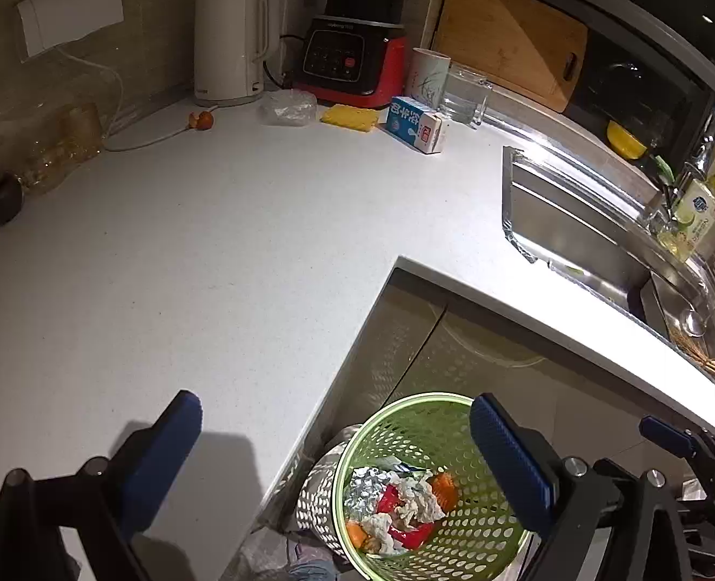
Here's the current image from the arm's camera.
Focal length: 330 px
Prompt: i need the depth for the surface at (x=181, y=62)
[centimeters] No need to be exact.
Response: 54cm

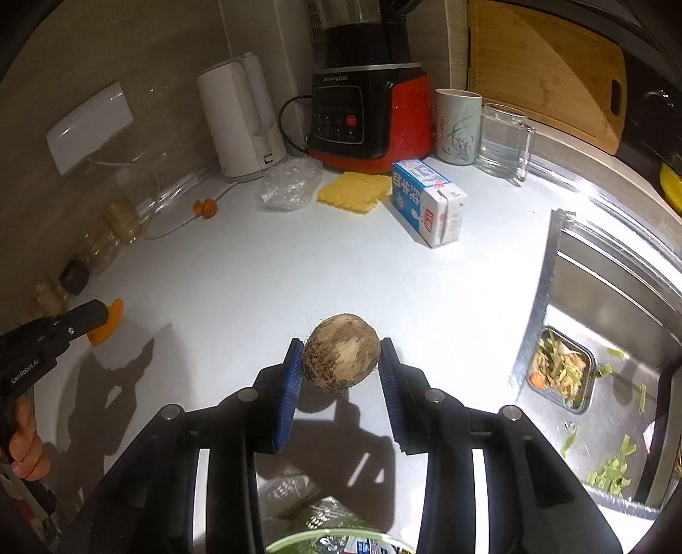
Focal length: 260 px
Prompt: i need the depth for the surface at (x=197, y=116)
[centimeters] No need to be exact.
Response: 46cm

